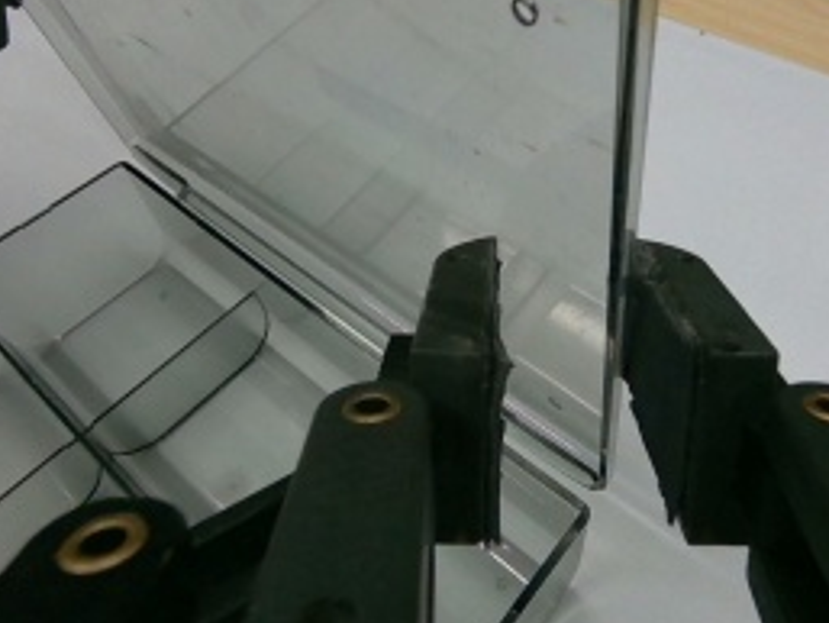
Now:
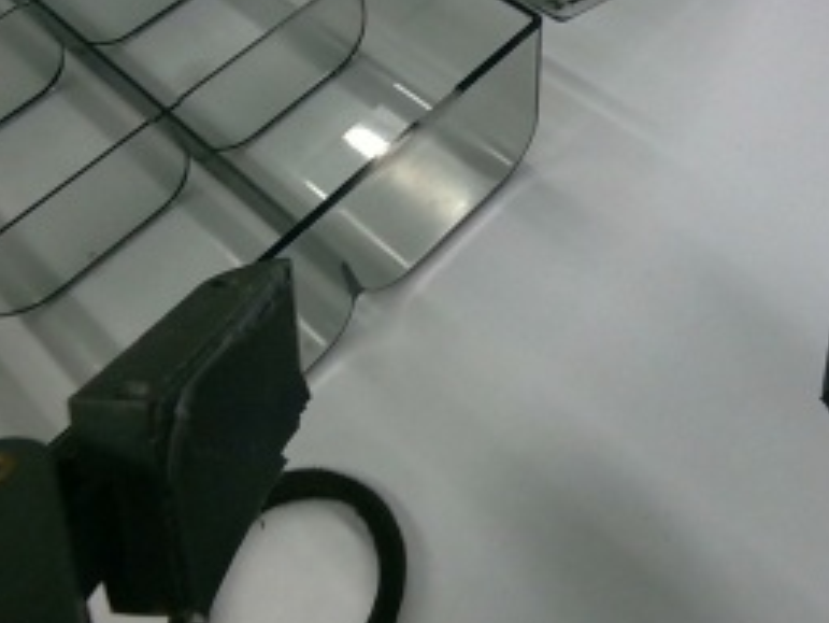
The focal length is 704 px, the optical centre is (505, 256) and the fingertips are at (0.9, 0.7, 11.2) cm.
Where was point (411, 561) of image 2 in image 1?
out of view
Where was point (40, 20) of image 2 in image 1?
[80, 435]
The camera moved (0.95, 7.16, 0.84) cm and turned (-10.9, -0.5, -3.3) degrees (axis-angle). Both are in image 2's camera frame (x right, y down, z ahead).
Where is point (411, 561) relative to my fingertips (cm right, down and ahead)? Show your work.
In image 1: out of view, so can't triangulate
Estimated depth ≈ 13.6 cm
Right of the camera = (x - centre x) · depth / focal length = (411 - 505) · 13.6 / 704 = -1.8 cm
Down from the camera = (y - centre y) · depth / focal length = (561 - 256) · 13.6 / 704 = 5.9 cm
Offset = (right, down, depth) - fingertips = (-1.8, 5.9, 13.6) - (0.9, 0.7, 11.2) = (-2.7, 5.2, 2.4) cm
Would closing now pinch that exact spot? no
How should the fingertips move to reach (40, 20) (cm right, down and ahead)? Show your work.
In image 1: (80, 435)
Lens distortion: small
Without the rotation = (80, 435) rotated by (10.9, 0.5, 3.3) degrees = (94, 273)
Parallax in y = 273 - 20 = 253 px
Pixels from centre = 273 - 256 = 17 px
Depth = (focal length · move down - pixels from centre · move ahead) / parallax = (704 · 7.16 - 17 · 0.84) / 253 = (5040.64 - 14.28) / 253 = 5026.36 / 253 = 19.9 cm
Right of the camera ≈ -13.3 cm
Down from the camera ≈ -6.7 cm
Offset = (right, down, depth) - fingertips = (-13.3, -6.7, 19.9) - (0.9, 0.7, 11.2) = (-14.2, -7.4, 8.7) cm
Would closing now pinch that exact spot? no
